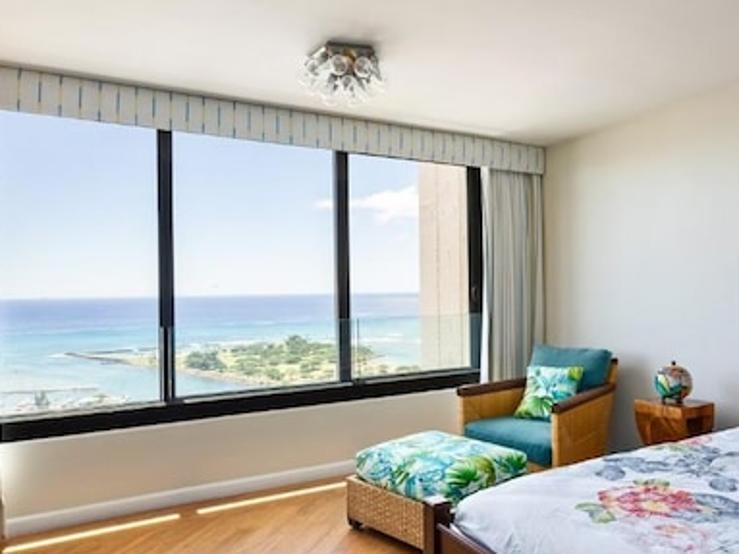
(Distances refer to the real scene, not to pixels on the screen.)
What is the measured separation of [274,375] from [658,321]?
2423 mm

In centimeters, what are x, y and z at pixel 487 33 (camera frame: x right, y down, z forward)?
(51, -104, 254)

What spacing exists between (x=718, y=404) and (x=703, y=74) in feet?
5.90

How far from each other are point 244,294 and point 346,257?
0.70 metres

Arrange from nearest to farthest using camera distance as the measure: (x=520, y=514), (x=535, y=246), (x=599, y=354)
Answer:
(x=520, y=514) → (x=599, y=354) → (x=535, y=246)

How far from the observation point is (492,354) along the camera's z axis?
4273mm

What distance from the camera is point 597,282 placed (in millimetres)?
4058

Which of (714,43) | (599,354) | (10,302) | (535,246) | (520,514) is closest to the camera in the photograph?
(520,514)

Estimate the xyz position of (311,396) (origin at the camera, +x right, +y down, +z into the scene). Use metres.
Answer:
(-0.36, 0.76, 3.81)

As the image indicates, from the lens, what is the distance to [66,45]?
2.71 m

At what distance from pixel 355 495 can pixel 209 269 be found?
1.59 metres

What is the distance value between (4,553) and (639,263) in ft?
12.5

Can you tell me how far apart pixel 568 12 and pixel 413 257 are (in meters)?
2.23

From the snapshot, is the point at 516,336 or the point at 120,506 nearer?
the point at 120,506

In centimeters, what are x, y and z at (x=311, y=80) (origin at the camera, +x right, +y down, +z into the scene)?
(-27, -94, 287)

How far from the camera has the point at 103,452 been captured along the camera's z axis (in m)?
3.26

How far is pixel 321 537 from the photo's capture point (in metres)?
2.95

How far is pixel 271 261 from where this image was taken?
384 centimetres

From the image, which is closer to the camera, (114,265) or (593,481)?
(593,481)

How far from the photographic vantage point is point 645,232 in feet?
12.1

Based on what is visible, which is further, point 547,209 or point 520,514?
point 547,209

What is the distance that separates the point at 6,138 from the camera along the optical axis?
125 inches

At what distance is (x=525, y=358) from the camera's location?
440 cm
